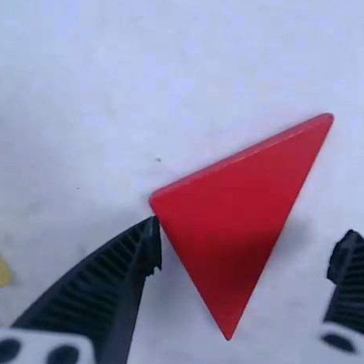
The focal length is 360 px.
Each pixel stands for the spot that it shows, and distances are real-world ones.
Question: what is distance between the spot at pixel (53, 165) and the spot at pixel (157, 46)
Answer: It's about 5.9cm.

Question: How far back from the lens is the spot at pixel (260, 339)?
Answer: Maybe 15.3cm.

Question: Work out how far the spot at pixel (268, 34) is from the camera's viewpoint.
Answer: The spot at pixel (268, 34) sits about 11.4cm away.

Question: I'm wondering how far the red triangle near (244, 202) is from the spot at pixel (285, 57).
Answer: They're about 5.0cm apart.

